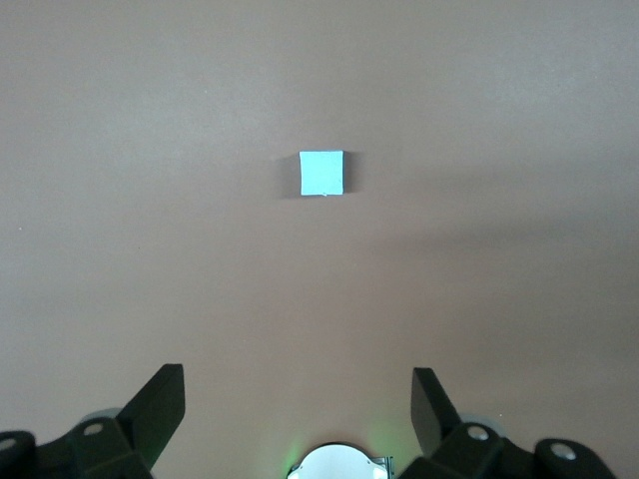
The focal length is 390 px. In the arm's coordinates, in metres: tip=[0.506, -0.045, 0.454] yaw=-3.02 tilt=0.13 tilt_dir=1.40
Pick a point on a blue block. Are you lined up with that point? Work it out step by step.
Blue block: at (321, 173)
Going straight down, the gripper lands at: (326, 222)
Offset right in the image ≈ -0.003 m
Offset up in the image ≈ 0.079 m
Image right, in the arm's axes = (cos(yaw), sin(yaw)) = (cos(-3.02), sin(-3.02)) = (-0.993, -0.121)
Image up, in the arm's axes = (-sin(yaw), cos(yaw)) = (0.121, -0.993)
Move = offset right × image right + offset up × image up = -0.003 × (-0.993, -0.121) + 0.079 × (0.121, -0.993) = (0.013, -0.078) m
Goal = tip + move = (0.506, -0.045) + (0.013, -0.078) = (0.519, -0.123) m
Length of the move = √(0.013² + (-0.078)²) = 0.079 m
Lined up (within 0.02 m)? 0.079 ≥ 0.02, so no
